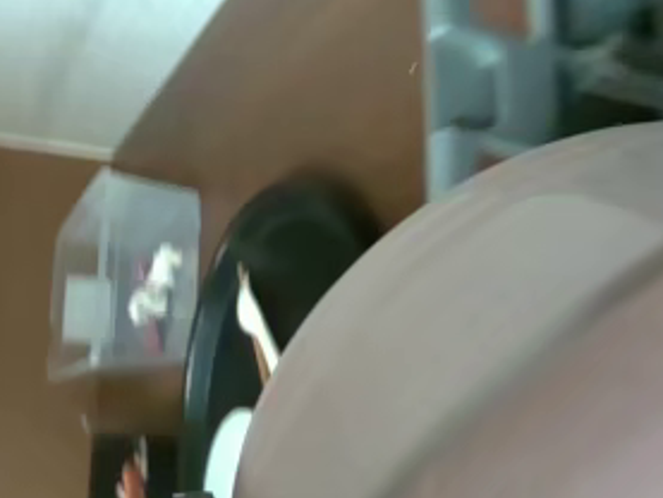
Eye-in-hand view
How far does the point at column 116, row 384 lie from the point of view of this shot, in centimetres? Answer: 99.0
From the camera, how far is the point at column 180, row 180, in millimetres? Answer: 828
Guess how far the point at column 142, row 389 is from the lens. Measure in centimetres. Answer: 87.7
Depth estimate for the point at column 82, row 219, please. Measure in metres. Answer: 0.869
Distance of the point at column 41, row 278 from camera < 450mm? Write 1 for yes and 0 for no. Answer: 0
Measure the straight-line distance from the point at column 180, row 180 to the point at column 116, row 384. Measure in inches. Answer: 12.6
